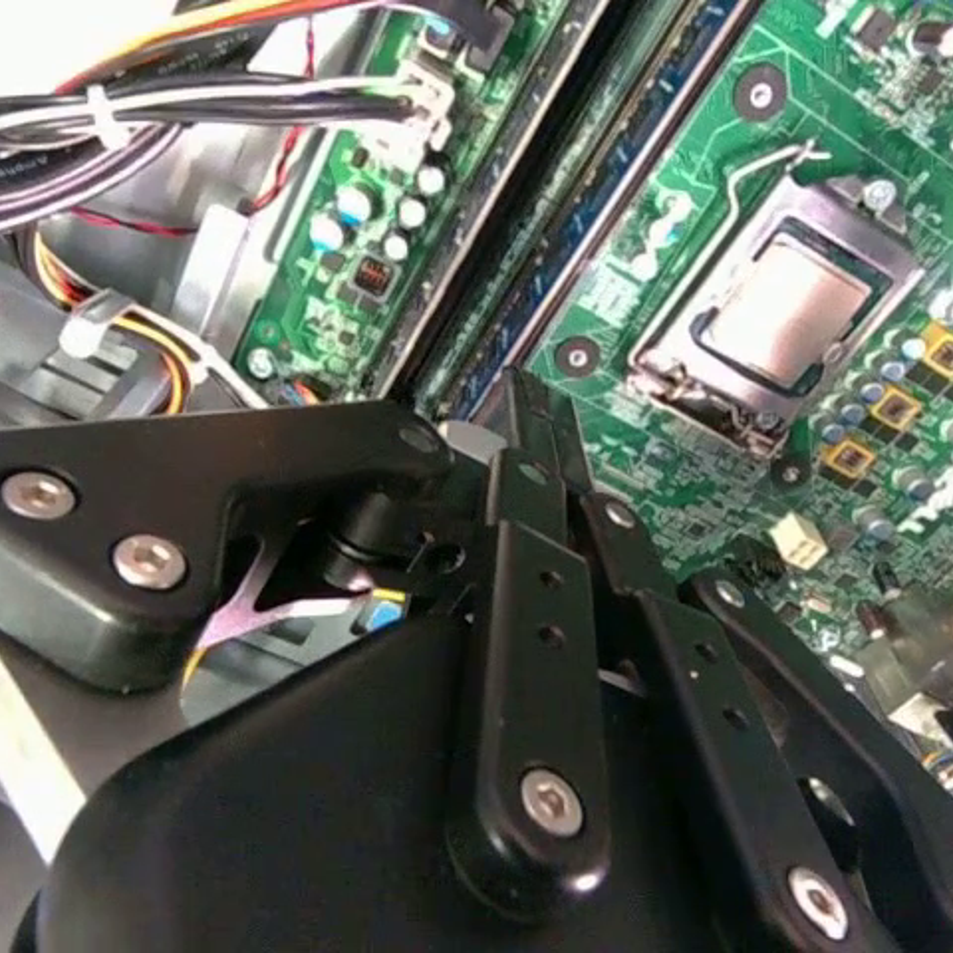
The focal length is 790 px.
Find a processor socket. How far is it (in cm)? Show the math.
Position in the image: (775, 308)
Opposite edges: (684, 415), (859, 209)
Size in pixels = √((859 - 684)² + (415 - 209)²) = 270 px
Real size ≈ 6.6 cm
Distance from the camera = focal length · real size / size in pixels = 790 · 6.6 / 270 = 19.3 cm
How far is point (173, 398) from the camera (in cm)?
19.3
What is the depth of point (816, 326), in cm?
20.0
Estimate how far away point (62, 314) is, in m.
0.193
